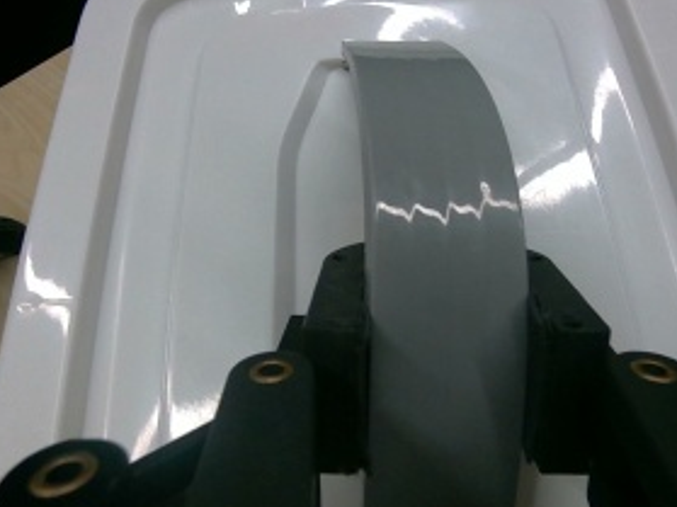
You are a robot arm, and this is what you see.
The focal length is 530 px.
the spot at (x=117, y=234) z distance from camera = 5.6 inches.
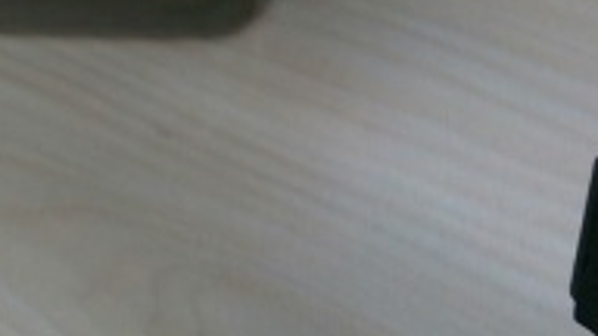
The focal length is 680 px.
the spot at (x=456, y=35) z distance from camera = 9.4 inches.
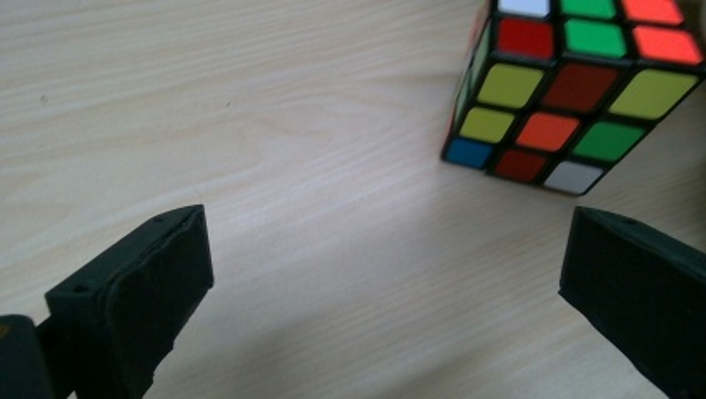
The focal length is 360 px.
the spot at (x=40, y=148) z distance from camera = 6.0 inches.
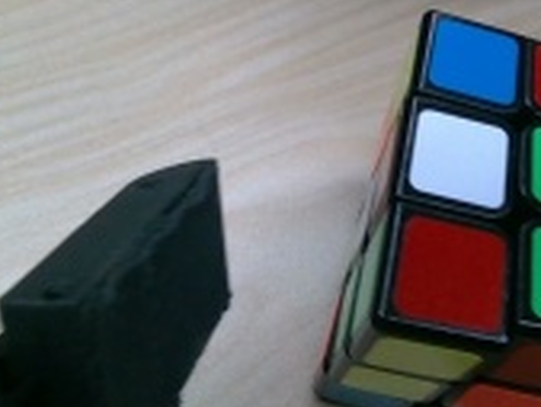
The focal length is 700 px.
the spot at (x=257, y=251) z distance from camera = 6.3 inches.
